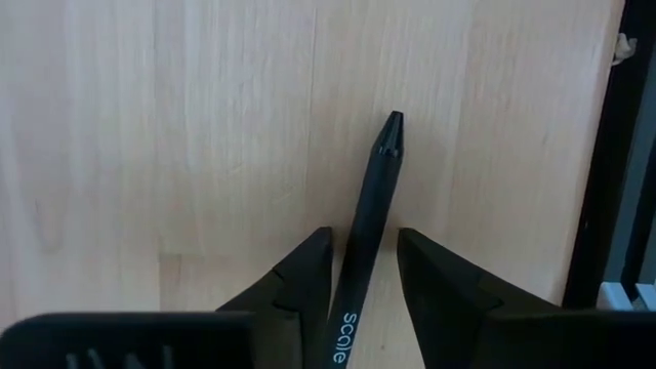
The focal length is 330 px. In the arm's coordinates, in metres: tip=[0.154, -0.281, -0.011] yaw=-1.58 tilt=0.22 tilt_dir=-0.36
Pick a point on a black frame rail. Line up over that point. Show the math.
Black frame rail: at (606, 154)
Spot straight below the gripper: (361, 245)
Error right in the image ≈ 0.078 m
Error up in the image ≈ 0.031 m
Image right, in the arm's axes = (cos(yaw), sin(yaw)) = (cos(-1.58), sin(-1.58)) = (-0.009, -1.000)
Image up, in the arm's axes = (-sin(yaw), cos(yaw)) = (1.000, -0.009)
Move = error right · image right + error up · image up = 0.078 · (-0.009, -1.000) + 0.031 · (1.000, -0.009) = (0.030, -0.078) m
Goal = tip + move = (0.154, -0.281) + (0.030, -0.078) = (0.184, -0.359) m
Length of the move = √(0.030² + (-0.078)²) = 0.084 m
Already lined up (within 0.02 m)? 0.084 ≥ 0.02, so no
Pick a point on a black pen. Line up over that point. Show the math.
Black pen: at (371, 205)
Spot straight below the gripper: (361, 245)
Error right in the image ≈ 0.002 m
Error up in the image ≈ 0.015 m
Image right, in the arm's axes = (cos(yaw), sin(yaw)) = (cos(-1.58), sin(-1.58)) = (-0.009, -1.000)
Image up, in the arm's axes = (-sin(yaw), cos(yaw)) = (1.000, -0.009)
Move = error right · image right + error up · image up = 0.002 · (-0.009, -1.000) + 0.015 · (1.000, -0.009) = (0.015, -0.002) m
Goal = tip + move = (0.154, -0.281) + (0.015, -0.002) = (0.169, -0.283) m
Length of the move = √(0.015² + (-0.002)²) = 0.015 m
Already lined up (within 0.02 m)? 0.015 < 0.02, so yes
